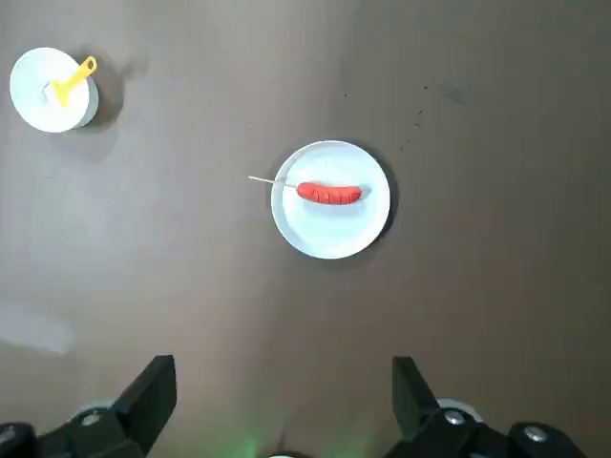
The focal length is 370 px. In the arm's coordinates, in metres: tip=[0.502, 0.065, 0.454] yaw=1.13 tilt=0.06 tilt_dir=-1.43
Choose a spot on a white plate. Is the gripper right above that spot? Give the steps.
White plate: pixel (323, 231)
Where the gripper would land: (315, 224)
Error right in the picture ≈ 0.012 m
Error up in the picture ≈ -0.012 m
Picture right, in the arm's axes = (cos(yaw), sin(yaw)) = (cos(1.13), sin(1.13)) = (0.427, 0.904)
Picture up, in the arm's axes = (-sin(yaw), cos(yaw)) = (-0.904, 0.427)
Move = error right * picture right + error up * picture up = 0.012 * (0.427, 0.904) + (-0.012) * (-0.904, 0.427) = (0.016, 0.006) m
Goal = tip + move = (0.502, 0.065) + (0.016, 0.006) = (0.518, 0.071) m
Length of the move = sqrt(0.016^2 + 0.006^2) = 0.017 m
Lined up (within 0.02 m)? 0.017 < 0.02, so yes
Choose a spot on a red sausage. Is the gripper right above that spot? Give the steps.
Red sausage: pixel (315, 193)
Where the gripper would land: (315, 224)
Error right in the picture ≈ 0.001 m
Error up in the picture ≈ 0.051 m
Picture right, in the arm's axes = (cos(yaw), sin(yaw)) = (cos(1.13), sin(1.13)) = (0.427, 0.904)
Picture up, in the arm's axes = (-sin(yaw), cos(yaw)) = (-0.904, 0.427)
Move = error right * picture right + error up * picture up = 0.001 * (0.427, 0.904) + 0.051 * (-0.904, 0.427) = (-0.046, 0.023) m
Goal = tip + move = (0.502, 0.065) + (-0.046, 0.023) = (0.456, 0.088) m
Length of the move = sqrt((-0.046)^2 + 0.023^2) = 0.051 m
Lined up (within 0.02 m)? 0.051 >= 0.02, so no
